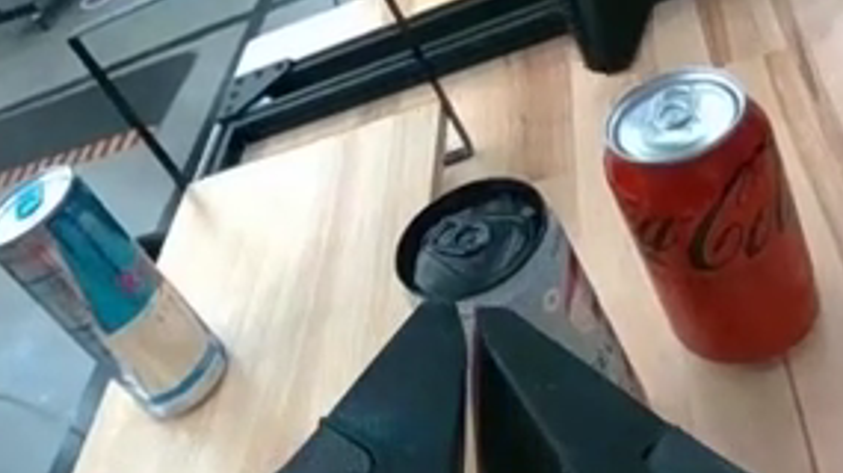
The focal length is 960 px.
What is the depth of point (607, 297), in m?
0.480
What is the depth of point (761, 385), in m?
0.402
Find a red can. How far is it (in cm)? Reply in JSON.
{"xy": [696, 167], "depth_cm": 35.0}
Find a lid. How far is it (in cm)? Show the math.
Pixel: (675, 113)
Opposite edges: (610, 115), (740, 115)
Apparent size = 740 - 610 = 130 px
True size ≈ 5.1 cm
Distance from the camera = focal length * true size / apparent size = 960 * 5.1 / 130 = 37.7 cm
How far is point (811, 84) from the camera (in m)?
0.527
